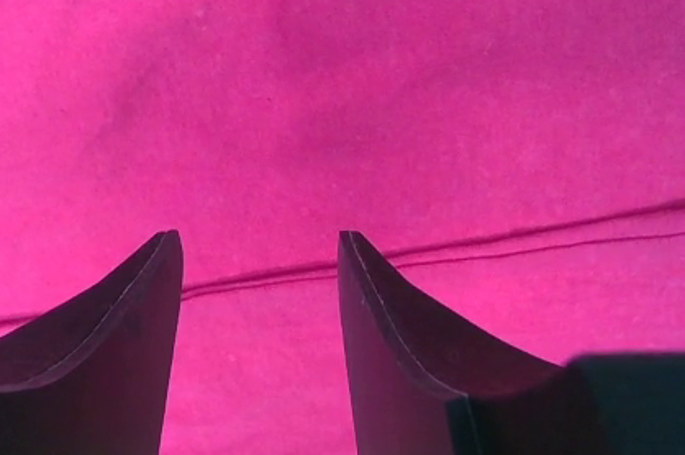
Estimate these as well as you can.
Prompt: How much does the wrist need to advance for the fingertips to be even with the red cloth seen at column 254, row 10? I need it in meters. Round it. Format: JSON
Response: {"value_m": 0.07}

